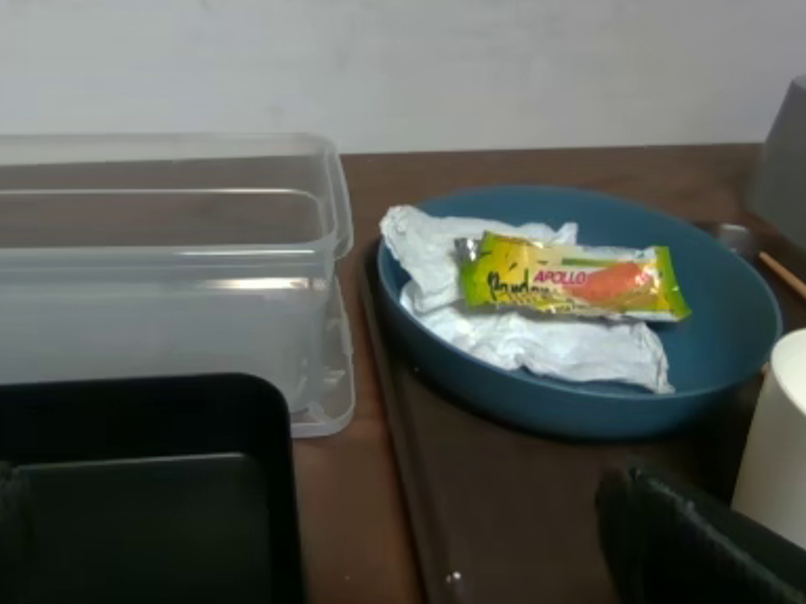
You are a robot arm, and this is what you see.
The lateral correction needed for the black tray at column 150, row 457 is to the left.
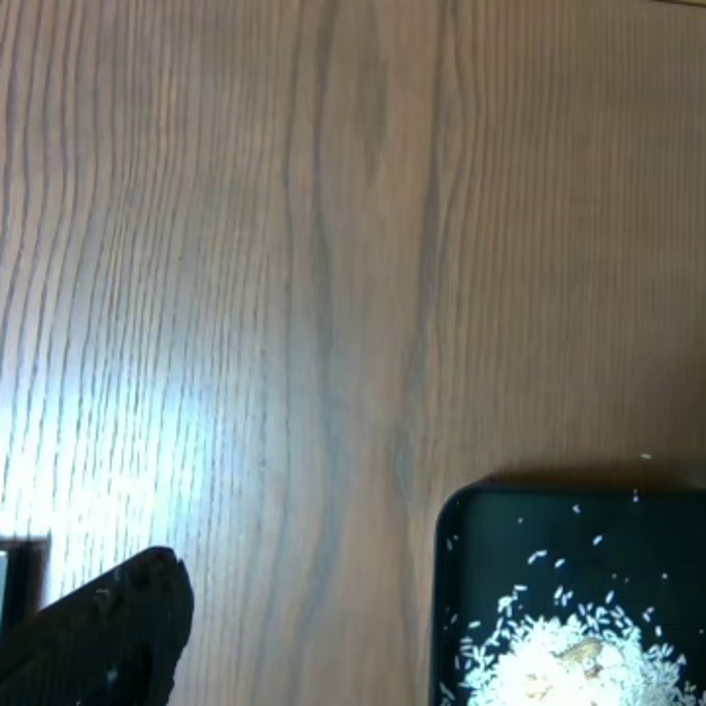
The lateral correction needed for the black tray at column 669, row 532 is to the right.
